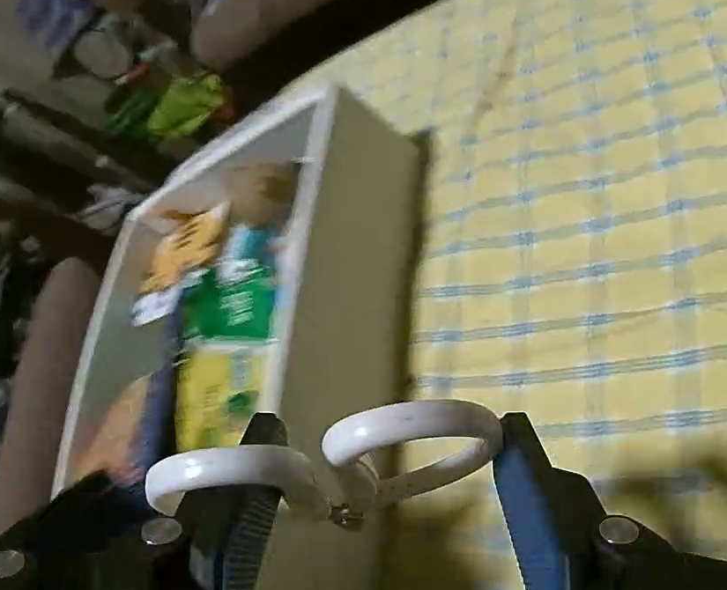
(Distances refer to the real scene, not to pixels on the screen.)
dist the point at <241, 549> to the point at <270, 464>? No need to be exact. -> 0.02 meters
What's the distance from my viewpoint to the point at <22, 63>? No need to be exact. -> 1.69 meters
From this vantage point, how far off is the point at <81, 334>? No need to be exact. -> 1.13 meters
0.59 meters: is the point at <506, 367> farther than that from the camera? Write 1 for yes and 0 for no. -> 0
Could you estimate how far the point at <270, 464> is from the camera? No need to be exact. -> 0.10 meters
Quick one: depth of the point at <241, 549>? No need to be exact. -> 0.08 meters
